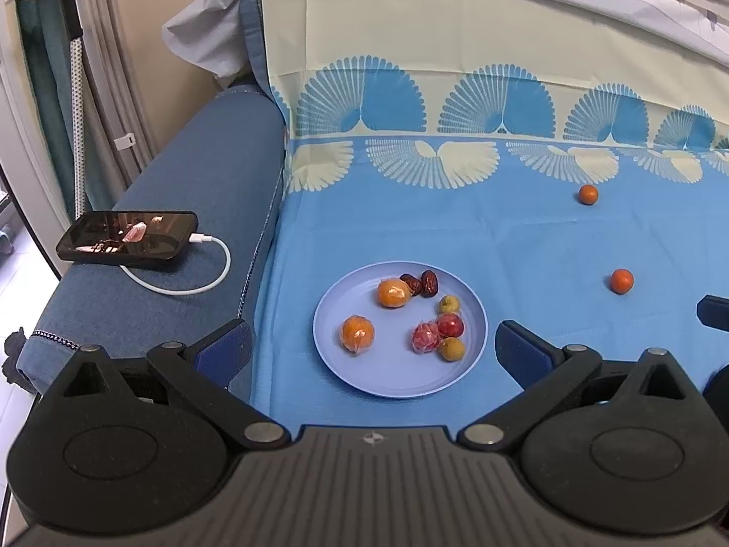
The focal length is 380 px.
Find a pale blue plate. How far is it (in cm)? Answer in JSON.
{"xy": [337, 365], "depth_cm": 39.5}
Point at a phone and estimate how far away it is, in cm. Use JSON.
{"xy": [128, 239], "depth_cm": 32.0}
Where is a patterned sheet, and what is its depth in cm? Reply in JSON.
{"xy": [488, 224], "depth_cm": 59.8}
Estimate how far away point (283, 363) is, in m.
0.40
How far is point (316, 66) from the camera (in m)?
0.69
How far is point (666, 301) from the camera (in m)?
0.43
